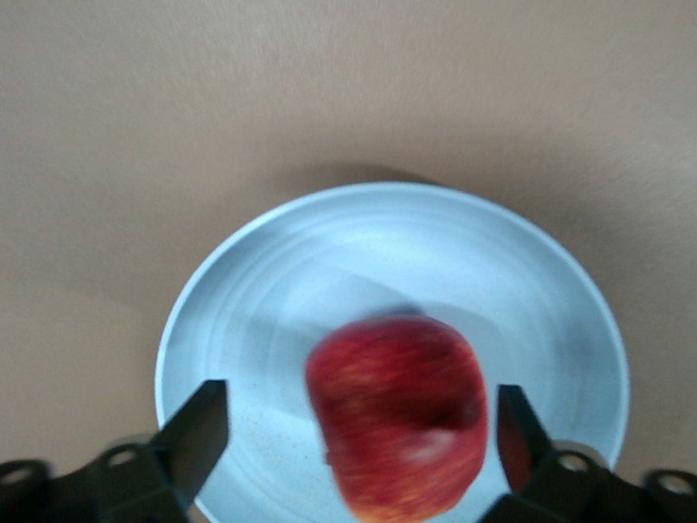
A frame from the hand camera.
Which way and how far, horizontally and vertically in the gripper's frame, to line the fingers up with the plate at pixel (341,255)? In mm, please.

12 millimetres left / 49 millimetres up

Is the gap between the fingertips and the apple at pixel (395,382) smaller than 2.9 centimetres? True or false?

true

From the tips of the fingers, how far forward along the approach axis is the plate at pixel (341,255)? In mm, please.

about 47 millimetres

